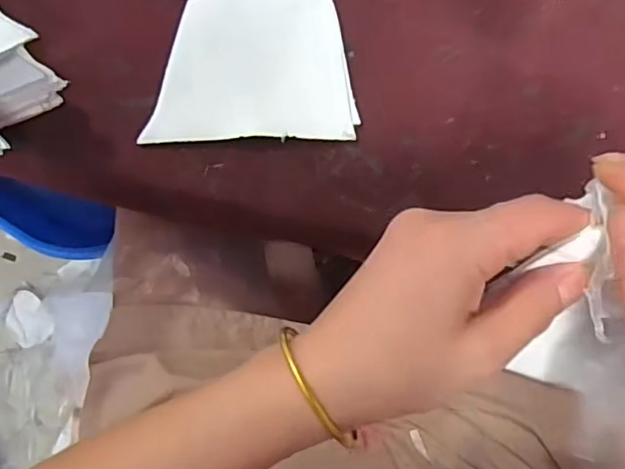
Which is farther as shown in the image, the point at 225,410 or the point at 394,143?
the point at 394,143

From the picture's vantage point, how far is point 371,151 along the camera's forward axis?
0.35m

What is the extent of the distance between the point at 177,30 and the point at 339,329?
219 millimetres

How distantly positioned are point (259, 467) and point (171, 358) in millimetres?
192

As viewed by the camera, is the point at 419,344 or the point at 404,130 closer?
the point at 419,344

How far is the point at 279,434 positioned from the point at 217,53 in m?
0.23

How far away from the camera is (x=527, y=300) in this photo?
0.22m

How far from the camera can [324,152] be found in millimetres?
346

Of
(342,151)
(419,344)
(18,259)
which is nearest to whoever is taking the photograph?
(419,344)

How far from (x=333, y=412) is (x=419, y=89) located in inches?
8.25

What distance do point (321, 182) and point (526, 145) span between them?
0.390ft

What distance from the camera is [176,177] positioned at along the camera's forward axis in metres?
0.34

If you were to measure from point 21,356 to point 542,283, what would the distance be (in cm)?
98.3

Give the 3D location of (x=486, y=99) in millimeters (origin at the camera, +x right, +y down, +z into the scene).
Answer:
(99, -76, 351)

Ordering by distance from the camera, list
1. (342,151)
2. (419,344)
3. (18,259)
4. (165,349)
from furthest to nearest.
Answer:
1. (18,259)
2. (165,349)
3. (342,151)
4. (419,344)

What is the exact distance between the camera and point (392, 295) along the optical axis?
0.697ft

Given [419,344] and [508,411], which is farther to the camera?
[508,411]

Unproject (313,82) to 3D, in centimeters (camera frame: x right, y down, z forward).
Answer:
(-0.1, -8.7, 34.6)

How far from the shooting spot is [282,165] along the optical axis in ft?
1.14

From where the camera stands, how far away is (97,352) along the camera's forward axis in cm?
43.6

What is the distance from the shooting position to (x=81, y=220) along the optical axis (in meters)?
0.76

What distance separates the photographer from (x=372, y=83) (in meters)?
0.35

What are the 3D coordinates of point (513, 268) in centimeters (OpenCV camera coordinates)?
(8.1, 1.5, 24.2)
